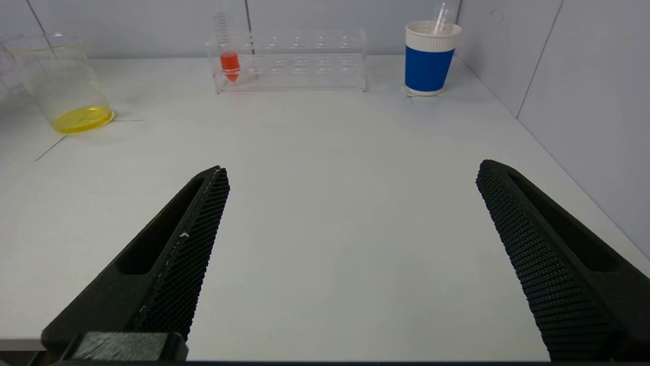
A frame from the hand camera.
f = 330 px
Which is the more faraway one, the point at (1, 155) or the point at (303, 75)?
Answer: The point at (303, 75)
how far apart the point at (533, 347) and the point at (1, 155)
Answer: 22.2 in
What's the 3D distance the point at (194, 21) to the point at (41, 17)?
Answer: 11.2 in
